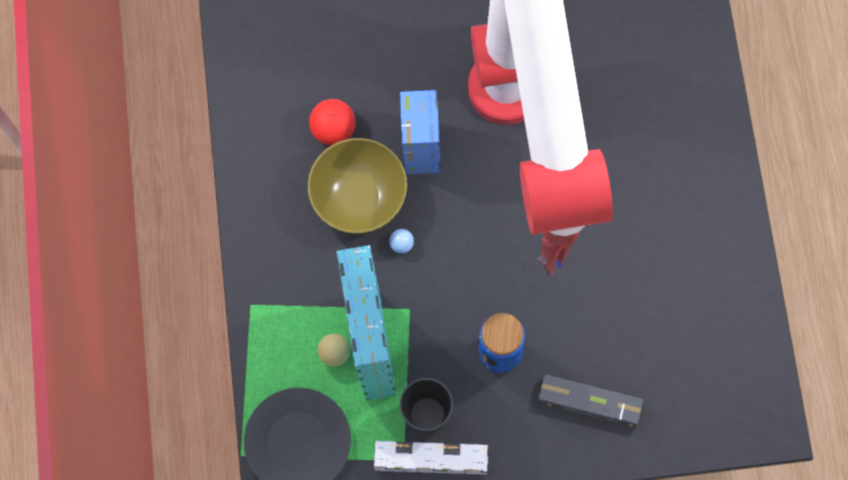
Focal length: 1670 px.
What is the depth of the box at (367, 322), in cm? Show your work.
Real span ≈ 5.4 cm
Endpoints: (349, 325), (383, 320)
Span in the image = √((383 - 349)² + (325 - 320)²) = 34 px
Depth = focal length × real span / span in the image = 1670 × 5.4 / 34 = 265.2 cm
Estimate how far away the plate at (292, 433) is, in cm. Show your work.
Real span ≈ 18.3 cm
Endpoints: (244, 433), (350, 433)
Span in the image = 350 - 244 = 106 px
Depth = focal length × real span / span in the image = 1670 × 18.3 / 106 = 288.3 cm
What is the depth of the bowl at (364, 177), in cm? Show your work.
Real span ≈ 17.3 cm
Endpoints: (323, 220), (391, 151)
Span in the image = √((391 - 323)² + (220 - 151)²) = 97 px
Depth = focal length × real span / span in the image = 1670 × 17.3 / 97 = 297.8 cm
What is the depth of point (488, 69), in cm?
285.5
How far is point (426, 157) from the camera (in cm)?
294.7
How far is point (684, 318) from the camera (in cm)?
294.7
